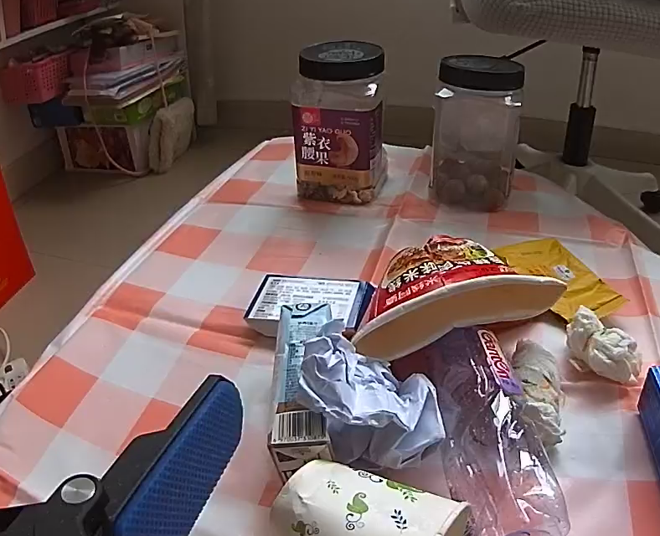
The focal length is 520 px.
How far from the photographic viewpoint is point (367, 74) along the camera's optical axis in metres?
0.498

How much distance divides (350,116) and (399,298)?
25.2cm

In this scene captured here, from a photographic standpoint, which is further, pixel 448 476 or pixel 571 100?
pixel 571 100

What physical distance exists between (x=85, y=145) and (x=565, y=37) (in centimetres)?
129.2

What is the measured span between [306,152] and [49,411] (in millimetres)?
370

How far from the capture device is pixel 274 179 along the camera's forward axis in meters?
0.644

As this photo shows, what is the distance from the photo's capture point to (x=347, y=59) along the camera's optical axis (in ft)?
1.631

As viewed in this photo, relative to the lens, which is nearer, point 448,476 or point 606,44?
point 448,476

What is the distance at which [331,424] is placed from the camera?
0.272m

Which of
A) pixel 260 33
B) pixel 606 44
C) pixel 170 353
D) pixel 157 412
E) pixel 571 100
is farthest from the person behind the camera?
pixel 260 33

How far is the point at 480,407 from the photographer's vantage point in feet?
0.895

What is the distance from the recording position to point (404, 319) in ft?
1.054

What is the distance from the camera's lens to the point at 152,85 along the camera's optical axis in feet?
4.069

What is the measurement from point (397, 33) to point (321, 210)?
3.005 feet

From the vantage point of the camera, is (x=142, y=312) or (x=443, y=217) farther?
(x=443, y=217)

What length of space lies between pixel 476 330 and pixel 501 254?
155mm

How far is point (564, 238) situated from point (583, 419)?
235mm

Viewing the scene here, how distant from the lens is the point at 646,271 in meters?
0.428

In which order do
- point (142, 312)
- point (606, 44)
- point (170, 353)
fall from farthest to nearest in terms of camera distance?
1. point (606, 44)
2. point (142, 312)
3. point (170, 353)

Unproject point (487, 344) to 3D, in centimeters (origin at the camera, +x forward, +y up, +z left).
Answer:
(31.2, -4.9, -9.8)

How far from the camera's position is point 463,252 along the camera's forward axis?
36.8cm

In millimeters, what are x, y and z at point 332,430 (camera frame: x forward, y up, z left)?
(272, -88, 1)

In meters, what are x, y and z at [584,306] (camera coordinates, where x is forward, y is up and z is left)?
(0.391, -0.035, -0.209)
